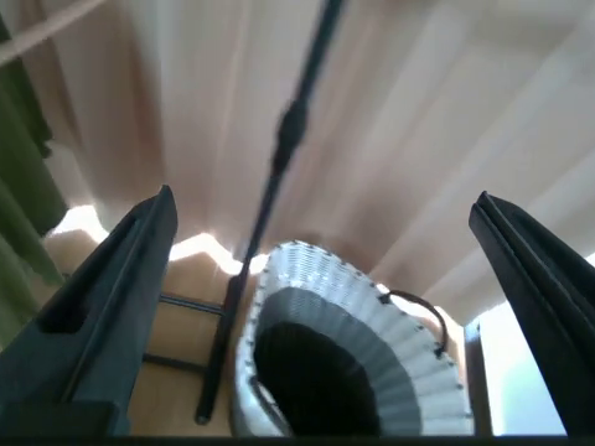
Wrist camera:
**What depth does the camera see point (221, 196) at (cm)? No need to be exact.**
101 cm

**What depth does the camera see point (440, 30) at (cm)? No need to be exact.**
59 cm

**What depth does the camera see point (201, 275) at (cm)? No need to be exact.**
111 cm

**What depth does the camera see point (486, 301) at (cm)? No need to be exact.**
115 cm

**What depth does the camera see point (200, 238) at (cm)? No need to be exact.**
115 cm

**What depth does the camera see point (155, 393) at (cm)? No need to be exact.**
95 cm

**From where this photo was taken, how far away is point (511, 144) (cm)? No need to be exact.**
71 cm

**What distance is there between point (221, 196) and point (511, 144) (cm)? No need to be exact.**
64 cm

